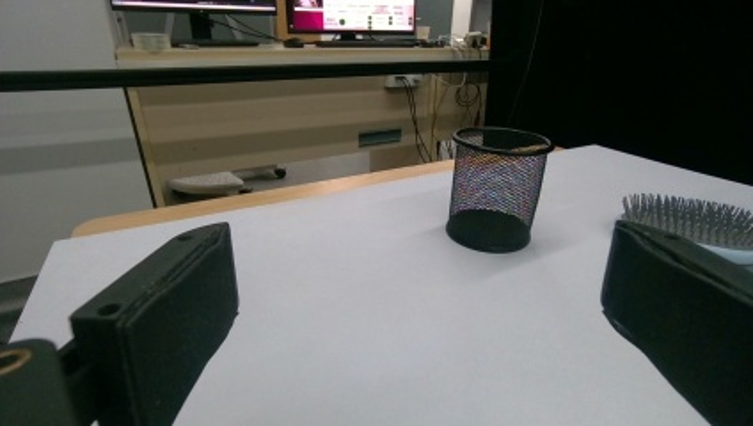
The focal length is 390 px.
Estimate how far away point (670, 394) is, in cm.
21.8
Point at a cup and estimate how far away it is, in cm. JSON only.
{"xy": [499, 155], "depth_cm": 31.5}
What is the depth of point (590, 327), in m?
0.267
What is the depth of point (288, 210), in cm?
43.7
